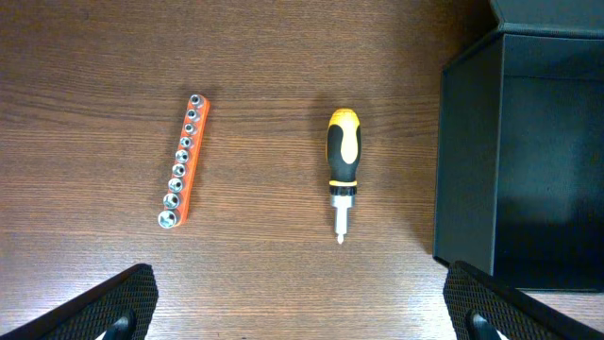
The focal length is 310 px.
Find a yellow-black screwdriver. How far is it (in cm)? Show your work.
Position in the image: (343, 146)
Opposite edges: (343, 109), (343, 236)
Size in pixels = 236 - 109 = 127 px
True size ~ 11.3 cm
Depth = focal length * true size / size in pixels = 310 * 11.3 / 127 = 27.6 cm
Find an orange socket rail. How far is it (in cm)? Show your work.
Position in the image: (173, 216)
Opposite edges: (169, 228), (203, 97)
Size in pixels = sqrt((203 - 169)**2 + (228 - 97)**2) = 135 px
True size ~ 11.9 cm
Depth = focal length * true size / size in pixels = 310 * 11.9 / 135 = 27.3 cm
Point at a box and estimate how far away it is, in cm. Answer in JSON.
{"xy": [519, 217], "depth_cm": 29.0}
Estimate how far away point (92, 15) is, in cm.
28.5
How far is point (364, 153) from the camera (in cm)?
28.9
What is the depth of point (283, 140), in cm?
28.7
